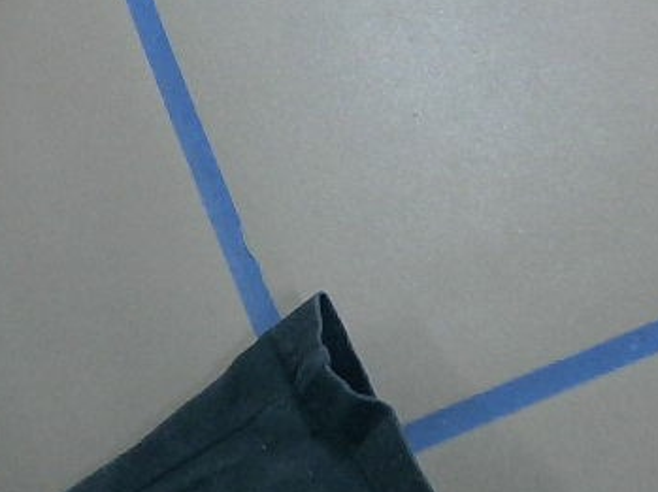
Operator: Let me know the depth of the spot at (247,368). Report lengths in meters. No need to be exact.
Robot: 0.28
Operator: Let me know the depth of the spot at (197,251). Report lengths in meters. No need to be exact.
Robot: 0.31
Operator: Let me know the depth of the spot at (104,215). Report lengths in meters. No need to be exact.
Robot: 0.31
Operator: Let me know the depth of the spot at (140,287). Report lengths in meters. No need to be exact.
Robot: 0.30
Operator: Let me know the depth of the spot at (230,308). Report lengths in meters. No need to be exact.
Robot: 0.30
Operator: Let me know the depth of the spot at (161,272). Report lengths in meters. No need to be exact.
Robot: 0.30
